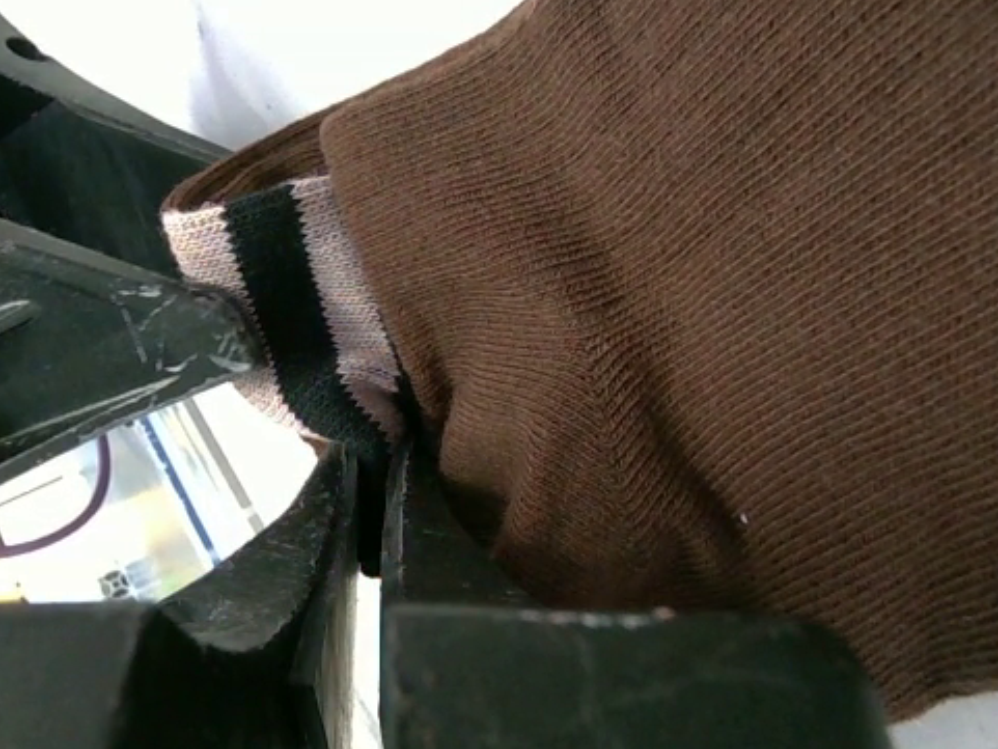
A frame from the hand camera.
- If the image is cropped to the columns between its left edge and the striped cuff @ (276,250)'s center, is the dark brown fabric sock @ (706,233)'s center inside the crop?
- no
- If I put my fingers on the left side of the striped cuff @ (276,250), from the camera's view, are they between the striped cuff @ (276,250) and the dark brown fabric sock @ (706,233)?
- no
